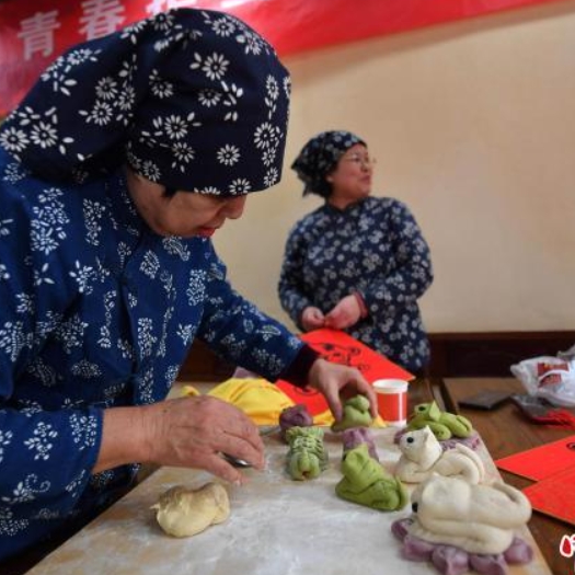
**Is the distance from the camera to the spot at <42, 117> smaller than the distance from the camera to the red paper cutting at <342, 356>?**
Yep

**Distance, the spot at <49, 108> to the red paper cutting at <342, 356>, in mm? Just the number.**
791

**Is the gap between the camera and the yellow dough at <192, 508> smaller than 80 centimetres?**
Yep

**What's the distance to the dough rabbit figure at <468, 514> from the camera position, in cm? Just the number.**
55.8

